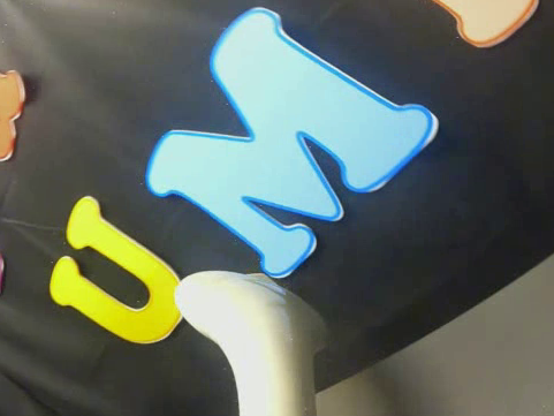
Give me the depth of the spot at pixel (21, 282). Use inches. 28.7 in
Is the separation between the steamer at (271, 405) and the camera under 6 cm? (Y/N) N
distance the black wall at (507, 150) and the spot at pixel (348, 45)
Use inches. 9.4 in
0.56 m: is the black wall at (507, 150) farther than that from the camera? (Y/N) N
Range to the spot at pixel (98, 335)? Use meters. 0.731 m
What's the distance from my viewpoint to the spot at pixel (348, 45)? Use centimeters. 41.3 cm
